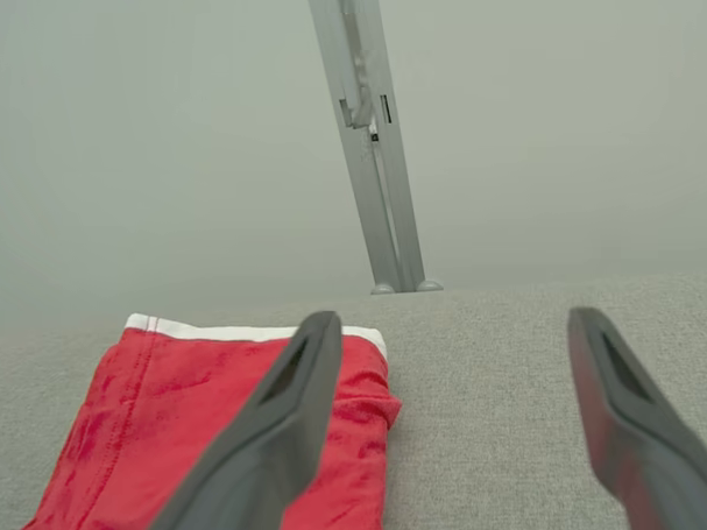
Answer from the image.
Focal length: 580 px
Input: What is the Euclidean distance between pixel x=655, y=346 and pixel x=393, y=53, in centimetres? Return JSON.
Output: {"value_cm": 49.4}
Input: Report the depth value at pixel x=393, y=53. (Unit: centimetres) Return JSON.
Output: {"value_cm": 70.5}
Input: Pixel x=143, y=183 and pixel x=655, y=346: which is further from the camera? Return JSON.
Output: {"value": "pixel x=143, y=183"}
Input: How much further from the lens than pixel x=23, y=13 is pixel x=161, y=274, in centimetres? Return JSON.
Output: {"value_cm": 12.8}
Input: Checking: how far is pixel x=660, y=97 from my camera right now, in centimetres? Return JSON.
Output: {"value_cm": 63.4}
